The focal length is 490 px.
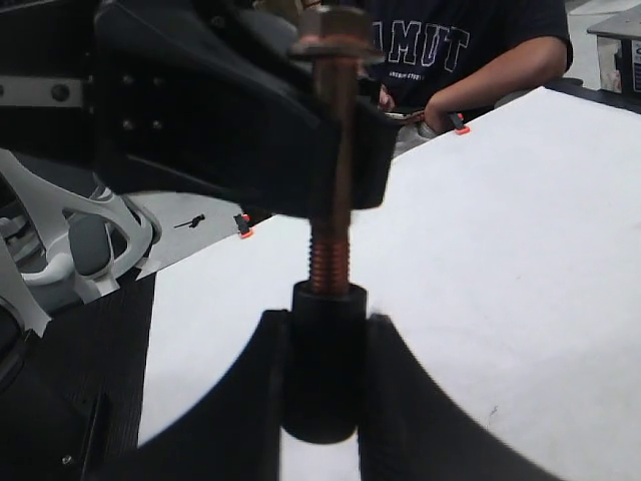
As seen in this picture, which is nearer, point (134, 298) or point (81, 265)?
point (134, 298)

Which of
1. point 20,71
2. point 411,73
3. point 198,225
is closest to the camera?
point 20,71

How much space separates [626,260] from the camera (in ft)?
1.264

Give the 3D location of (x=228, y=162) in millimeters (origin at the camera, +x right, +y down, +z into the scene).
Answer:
(-23, -14, 118)

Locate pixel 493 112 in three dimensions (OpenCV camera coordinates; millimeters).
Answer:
(232, -149, 689)

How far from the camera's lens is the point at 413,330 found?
407 mm

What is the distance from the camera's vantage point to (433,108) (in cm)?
91.8

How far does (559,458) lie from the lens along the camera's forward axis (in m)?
0.283

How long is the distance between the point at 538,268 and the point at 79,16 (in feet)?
1.260

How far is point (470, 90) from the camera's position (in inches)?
34.40

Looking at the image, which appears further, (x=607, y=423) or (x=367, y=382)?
(x=607, y=423)

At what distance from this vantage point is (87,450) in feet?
1.340

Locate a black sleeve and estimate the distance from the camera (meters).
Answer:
(323, 366), 0.108 meters

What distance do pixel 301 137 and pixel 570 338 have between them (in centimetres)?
31.9

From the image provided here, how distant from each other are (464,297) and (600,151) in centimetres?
24.0

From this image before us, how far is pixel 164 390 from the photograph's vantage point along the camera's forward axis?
1.519 feet

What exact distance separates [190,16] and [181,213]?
2.574 metres

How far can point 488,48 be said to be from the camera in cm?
91.5
